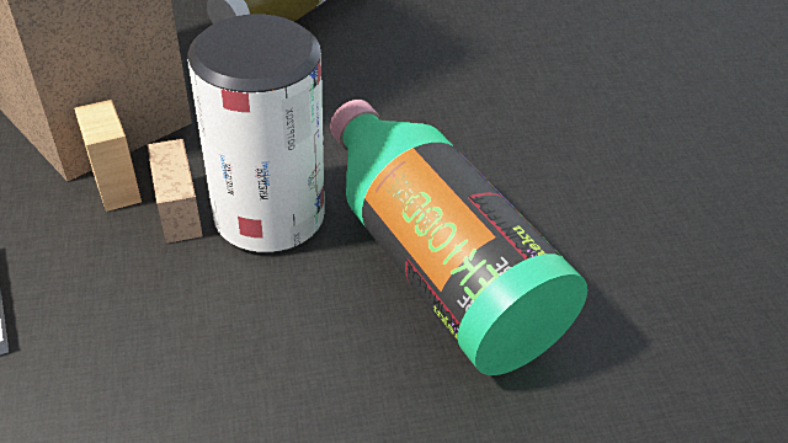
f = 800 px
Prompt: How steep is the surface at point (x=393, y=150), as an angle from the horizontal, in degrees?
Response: 21

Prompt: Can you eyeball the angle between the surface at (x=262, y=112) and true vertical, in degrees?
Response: 0

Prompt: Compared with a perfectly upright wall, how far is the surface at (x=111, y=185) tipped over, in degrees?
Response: 0

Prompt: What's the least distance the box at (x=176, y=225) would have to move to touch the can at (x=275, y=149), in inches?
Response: 0.3

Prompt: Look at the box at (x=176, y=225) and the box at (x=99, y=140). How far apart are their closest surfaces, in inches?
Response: 0.4

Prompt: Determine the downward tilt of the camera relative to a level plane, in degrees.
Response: 45

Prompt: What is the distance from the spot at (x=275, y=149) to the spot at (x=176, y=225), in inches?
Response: 3.6

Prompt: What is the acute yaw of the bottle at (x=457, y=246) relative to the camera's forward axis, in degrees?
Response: 34

